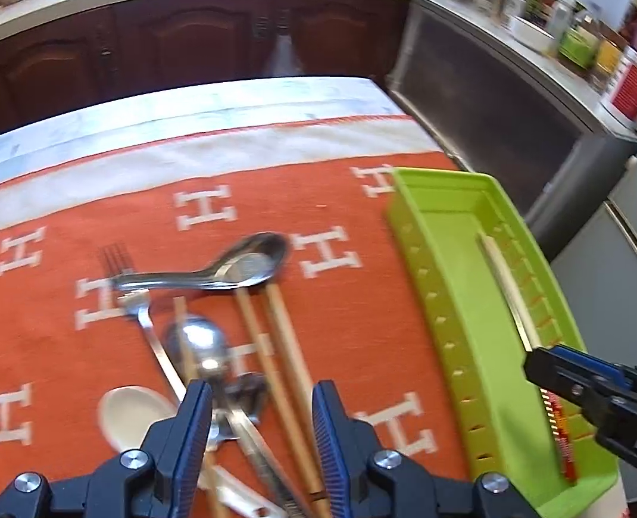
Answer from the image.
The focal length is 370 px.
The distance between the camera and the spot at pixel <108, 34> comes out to 58.8 centimetres.
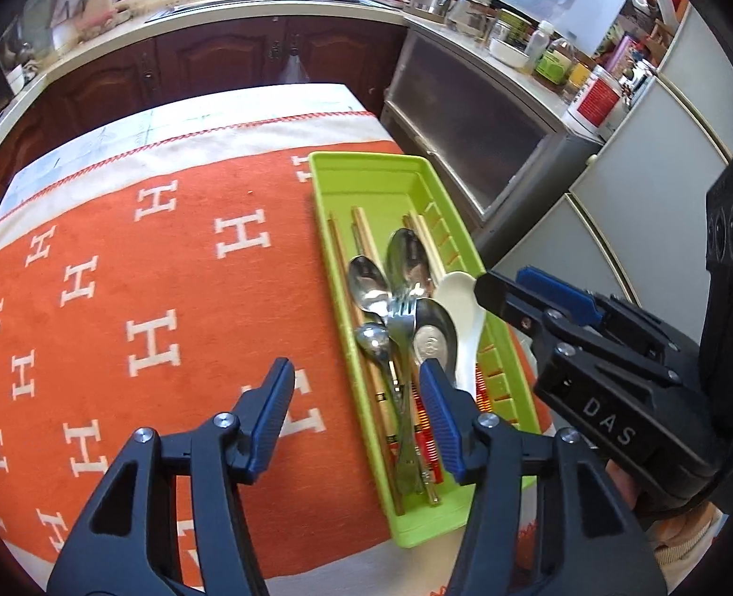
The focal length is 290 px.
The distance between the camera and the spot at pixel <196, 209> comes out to 22.8 centimetres.
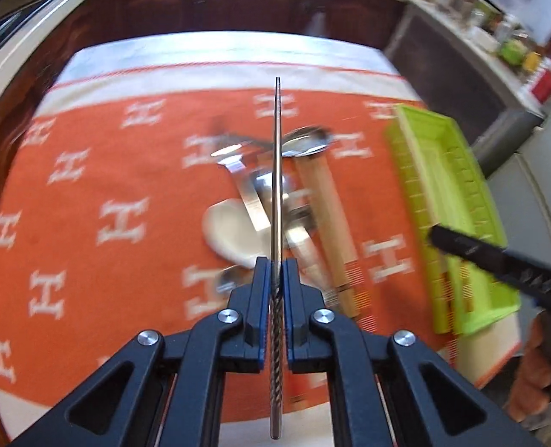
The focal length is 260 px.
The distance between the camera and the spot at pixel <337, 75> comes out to 37.9 centimetres.
